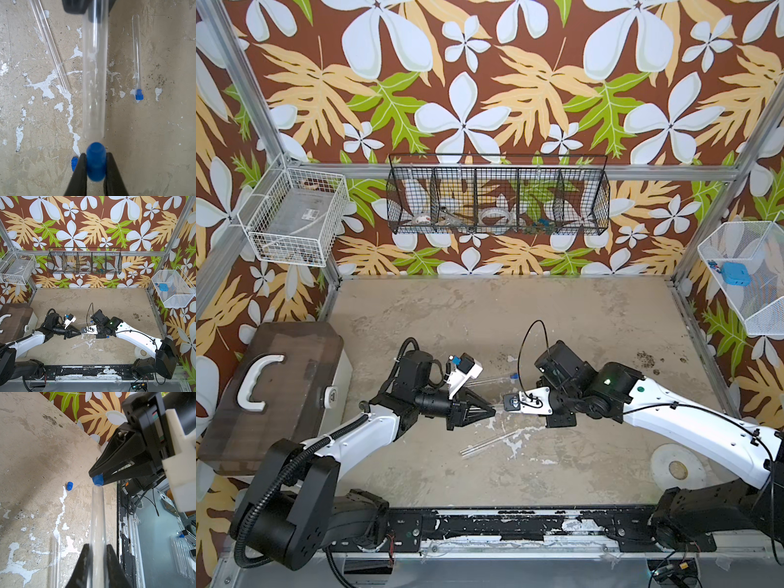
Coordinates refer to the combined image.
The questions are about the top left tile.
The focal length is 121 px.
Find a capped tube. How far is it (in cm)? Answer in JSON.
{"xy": [137, 55], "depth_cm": 25.5}
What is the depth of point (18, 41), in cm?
18.3
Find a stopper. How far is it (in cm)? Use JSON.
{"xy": [95, 163], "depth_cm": 7.9}
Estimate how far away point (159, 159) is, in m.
0.311
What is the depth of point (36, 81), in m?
0.197
